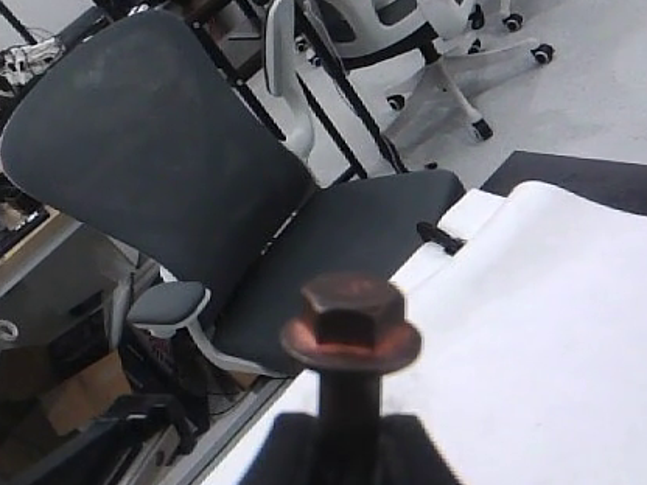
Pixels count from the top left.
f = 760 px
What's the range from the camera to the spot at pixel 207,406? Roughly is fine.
7 feet.

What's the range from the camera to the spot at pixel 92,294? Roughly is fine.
7 feet.

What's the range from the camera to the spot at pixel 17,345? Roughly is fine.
7 feet.

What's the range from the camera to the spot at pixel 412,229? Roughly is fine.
5 feet.

